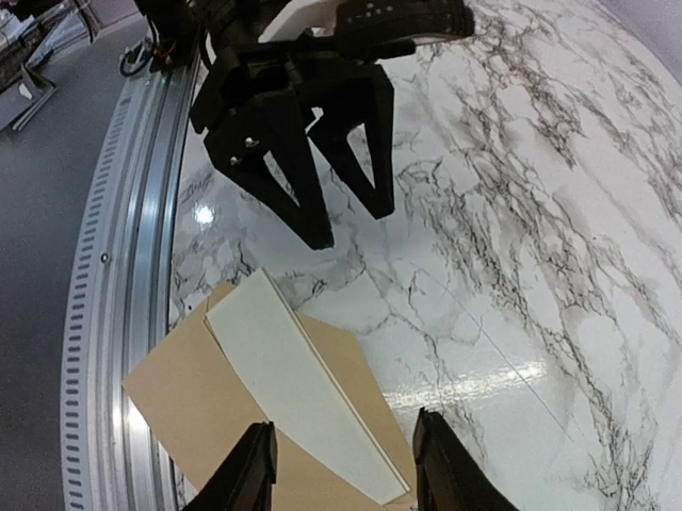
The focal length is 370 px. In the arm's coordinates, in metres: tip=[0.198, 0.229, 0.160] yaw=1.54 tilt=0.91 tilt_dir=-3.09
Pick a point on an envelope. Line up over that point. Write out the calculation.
Envelope: pixel (185, 389)
Going straight down, the gripper lands at: (356, 429)
Gap right in the image ≈ -0.129 m
Gap up in the image ≈ 0.025 m
Image right, in the arm's axes = (cos(yaw), sin(yaw)) = (cos(1.54), sin(1.54)) = (0.031, 1.000)
Image up, in the arm's axes = (-sin(yaw), cos(yaw)) = (-1.000, 0.031)
Move = gap right × image right + gap up × image up = -0.129 × (0.031, 1.000) + 0.025 × (-1.000, 0.031) = (-0.029, -0.128) m
Goal = tip + move = (0.198, 0.229) + (-0.029, -0.128) = (0.169, 0.101) m
Distance to move = √((-0.029)² + (-0.128)²) = 0.131 m
Lined up to begin with (within 0.02 m)? 0.131 ≥ 0.02, so no
